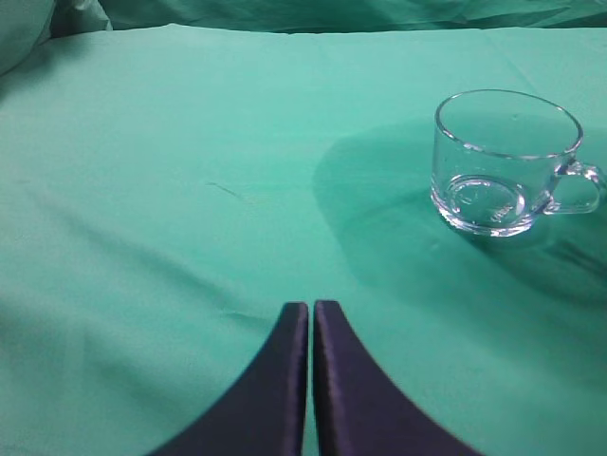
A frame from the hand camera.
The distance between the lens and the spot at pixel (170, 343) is 0.270 meters.
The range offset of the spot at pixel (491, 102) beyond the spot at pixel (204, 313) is 0.045 meters.
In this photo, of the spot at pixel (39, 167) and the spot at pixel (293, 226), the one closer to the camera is the spot at pixel (293, 226).
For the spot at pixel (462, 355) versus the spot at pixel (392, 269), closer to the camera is the spot at pixel (462, 355).
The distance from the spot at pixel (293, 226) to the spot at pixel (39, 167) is 0.236 meters.
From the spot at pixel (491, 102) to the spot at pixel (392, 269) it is 0.139 meters.
